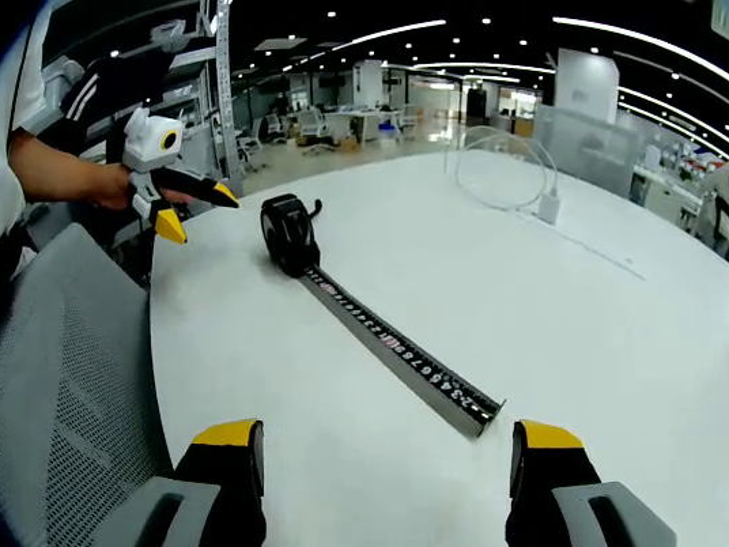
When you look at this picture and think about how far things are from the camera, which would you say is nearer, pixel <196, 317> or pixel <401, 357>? pixel <401, 357>
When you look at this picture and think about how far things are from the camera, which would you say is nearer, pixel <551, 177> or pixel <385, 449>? pixel <385, 449>
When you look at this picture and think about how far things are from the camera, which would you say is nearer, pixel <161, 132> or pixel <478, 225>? pixel <161, 132>
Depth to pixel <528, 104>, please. 435.8 cm
